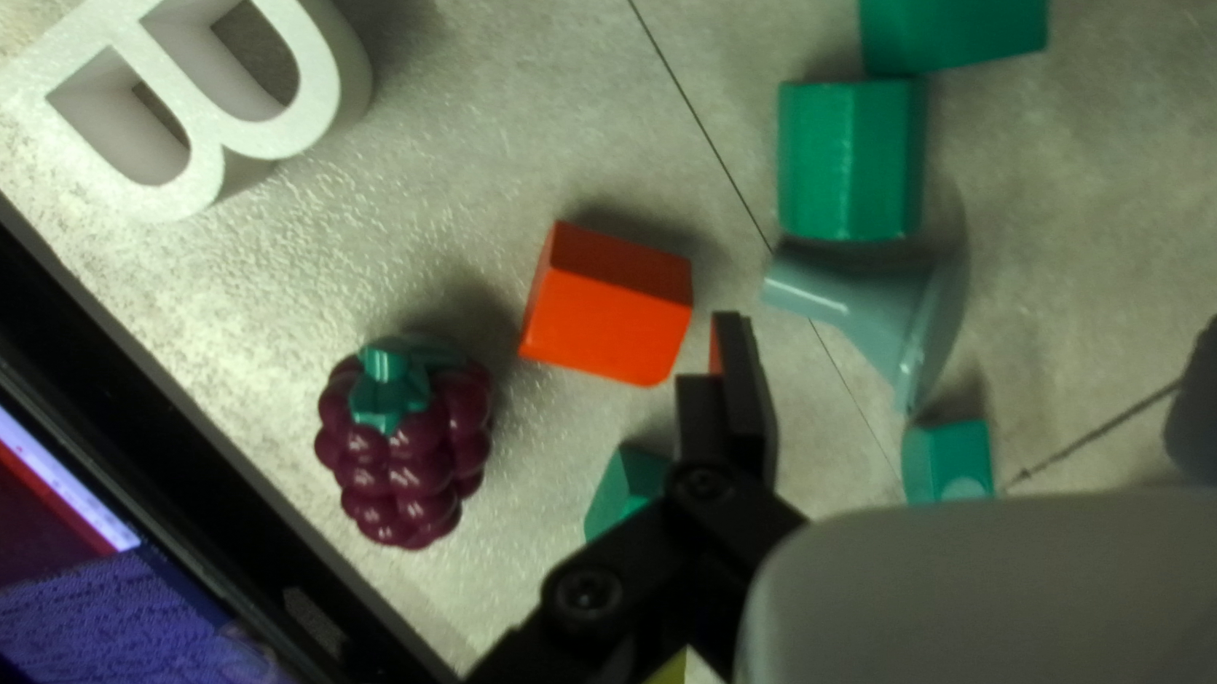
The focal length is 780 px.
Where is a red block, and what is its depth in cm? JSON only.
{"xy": [607, 308], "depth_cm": 20.3}
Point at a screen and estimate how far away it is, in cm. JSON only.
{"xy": [95, 609], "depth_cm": 26.4}
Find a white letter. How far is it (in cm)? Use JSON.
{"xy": [189, 64], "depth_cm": 17.4}
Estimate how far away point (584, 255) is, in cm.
20.8
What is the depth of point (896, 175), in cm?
20.2
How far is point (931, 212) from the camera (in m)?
0.246
